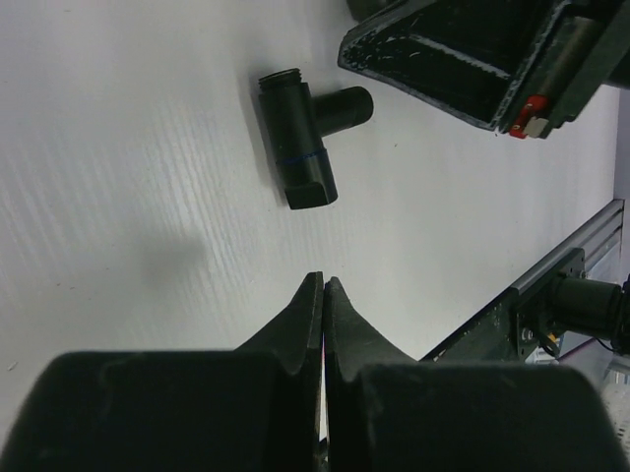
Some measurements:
Q1. In this photo, does point [267, 68] lie less than 0.09m from the point the shot was taken from?
A1. No.

Q2. From the camera's point of view, how much farther is point [261, 181] than point [34, 264] in m?
A2. 0.055m.

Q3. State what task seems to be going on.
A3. Possibly picking up a dark, T-shaped part.

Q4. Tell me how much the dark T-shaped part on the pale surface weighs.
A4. I can't tell its weight from this photo.

Q5. Estimate the camera's range to the spot at [300, 138]. Give it in m.
A5. 0.175m.

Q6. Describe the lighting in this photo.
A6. The lighting is dim and soft, leaving the dark objects with little visible detail.

